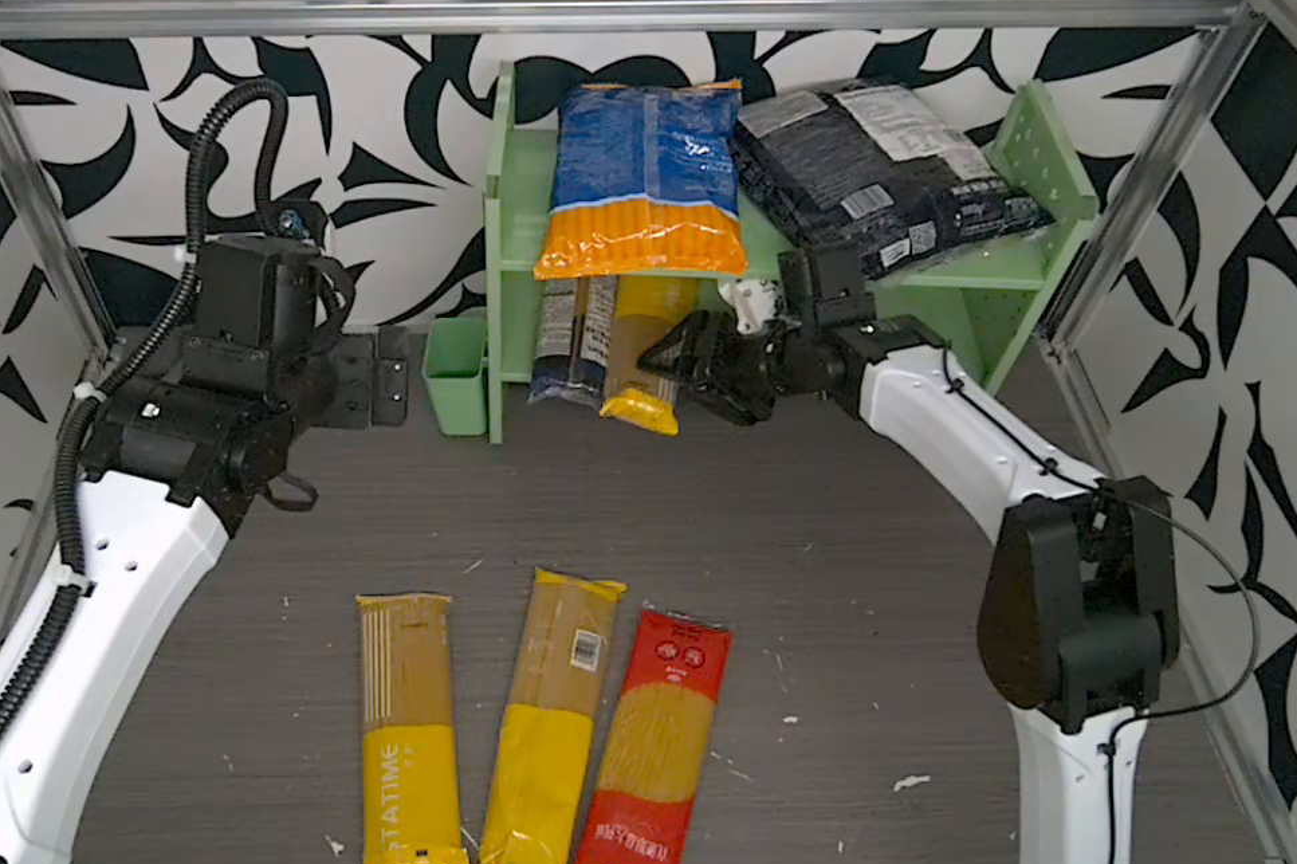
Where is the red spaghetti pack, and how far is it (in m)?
(633, 845), 0.821 m
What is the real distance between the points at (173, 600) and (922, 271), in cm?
67.9
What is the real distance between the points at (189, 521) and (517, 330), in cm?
59.3
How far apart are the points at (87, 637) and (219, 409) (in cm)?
12.3
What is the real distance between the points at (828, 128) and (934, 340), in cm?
29.8
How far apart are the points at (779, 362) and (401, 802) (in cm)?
48.5
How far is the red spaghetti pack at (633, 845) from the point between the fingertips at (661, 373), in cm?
42.1
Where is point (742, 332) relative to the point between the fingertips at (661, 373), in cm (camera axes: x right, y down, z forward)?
6.2, -3.2, -7.6
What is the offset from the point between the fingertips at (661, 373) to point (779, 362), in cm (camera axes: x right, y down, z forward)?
8.5, -0.2, -11.7
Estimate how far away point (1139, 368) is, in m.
1.12
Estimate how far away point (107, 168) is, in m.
1.11
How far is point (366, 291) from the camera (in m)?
1.23
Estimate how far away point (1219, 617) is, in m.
1.02
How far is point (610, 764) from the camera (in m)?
0.88
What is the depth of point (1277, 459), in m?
0.92
